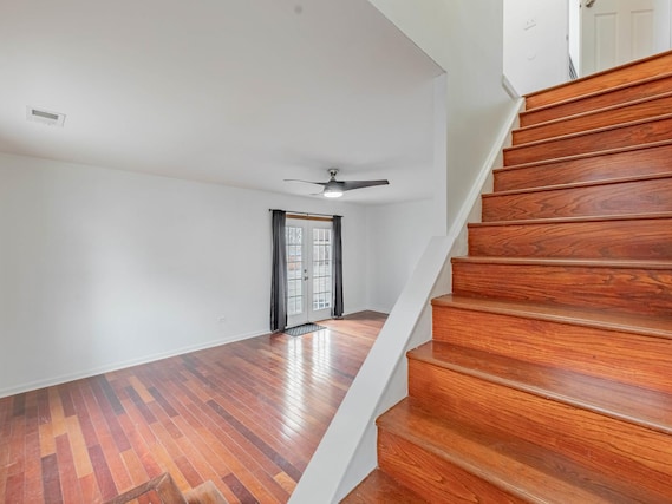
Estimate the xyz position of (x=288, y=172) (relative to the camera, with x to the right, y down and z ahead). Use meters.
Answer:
(-0.59, -0.97, 3.68)

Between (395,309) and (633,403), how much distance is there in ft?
2.47

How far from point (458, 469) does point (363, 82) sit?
5.86 feet

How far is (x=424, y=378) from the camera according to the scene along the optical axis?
1.18m

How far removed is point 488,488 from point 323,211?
5298 mm

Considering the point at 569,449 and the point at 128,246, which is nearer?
the point at 569,449

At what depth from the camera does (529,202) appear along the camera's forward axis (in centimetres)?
171

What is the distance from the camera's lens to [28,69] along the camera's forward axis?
1447 millimetres

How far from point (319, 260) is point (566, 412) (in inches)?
204

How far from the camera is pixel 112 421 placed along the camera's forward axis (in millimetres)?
2452

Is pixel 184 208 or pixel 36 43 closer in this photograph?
pixel 36 43

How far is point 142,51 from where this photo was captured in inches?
53.9

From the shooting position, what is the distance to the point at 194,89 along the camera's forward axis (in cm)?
172

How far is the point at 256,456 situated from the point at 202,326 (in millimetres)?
2537

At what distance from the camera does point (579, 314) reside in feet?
3.64

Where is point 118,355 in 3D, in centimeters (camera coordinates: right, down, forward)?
(-259, 124, 345)

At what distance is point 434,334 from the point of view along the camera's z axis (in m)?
1.38

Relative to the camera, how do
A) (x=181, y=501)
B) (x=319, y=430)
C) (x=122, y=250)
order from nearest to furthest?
(x=181, y=501), (x=319, y=430), (x=122, y=250)

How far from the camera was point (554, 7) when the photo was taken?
132 inches

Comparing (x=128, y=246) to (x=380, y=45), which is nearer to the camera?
(x=380, y=45)

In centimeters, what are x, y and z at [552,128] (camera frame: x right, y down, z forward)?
(144, -83, 212)

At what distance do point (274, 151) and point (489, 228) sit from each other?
2.06 metres

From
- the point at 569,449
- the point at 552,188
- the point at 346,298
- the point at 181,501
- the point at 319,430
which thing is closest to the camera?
the point at 569,449
